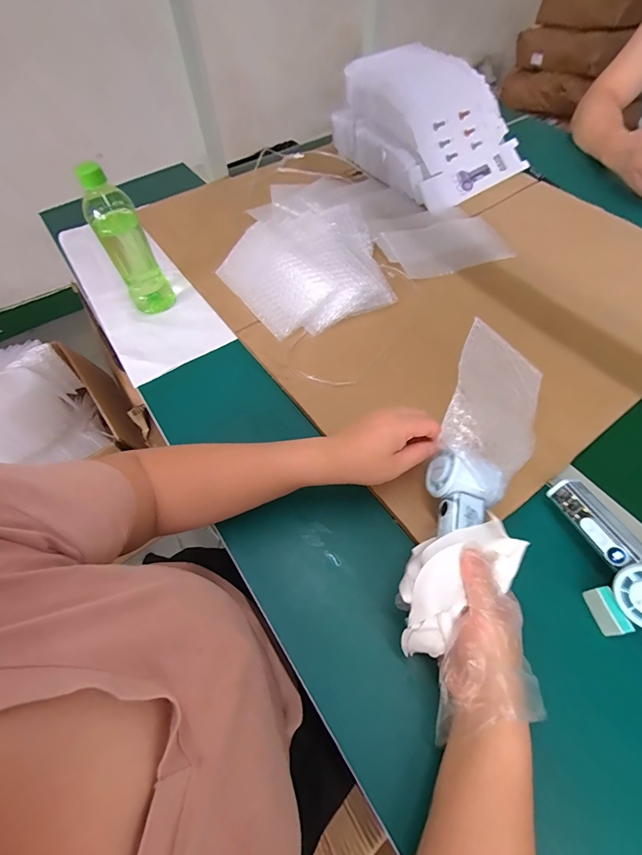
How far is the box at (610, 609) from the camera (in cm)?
36.7
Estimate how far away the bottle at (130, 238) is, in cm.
56.8
